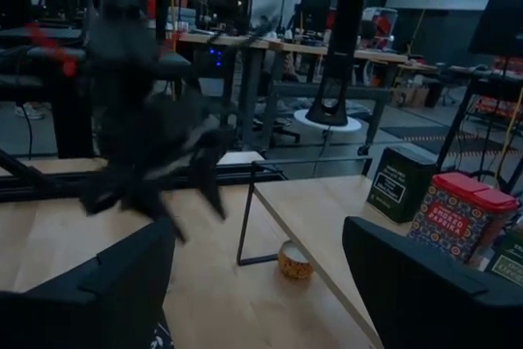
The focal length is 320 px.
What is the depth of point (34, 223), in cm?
54.3
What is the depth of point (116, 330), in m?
0.066
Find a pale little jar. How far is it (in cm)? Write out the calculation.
Position in the image: (293, 261)
Endpoints: (280, 249), (305, 278)
Span in pixels = sqrt((305 - 280)^2 + (278 - 249)^2) = 38 px
Physical span: about 5.8 cm
Distance = focal length * physical span / span in pixels = 320 * 5.8 / 38 = 48.8 cm
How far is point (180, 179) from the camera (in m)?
0.717
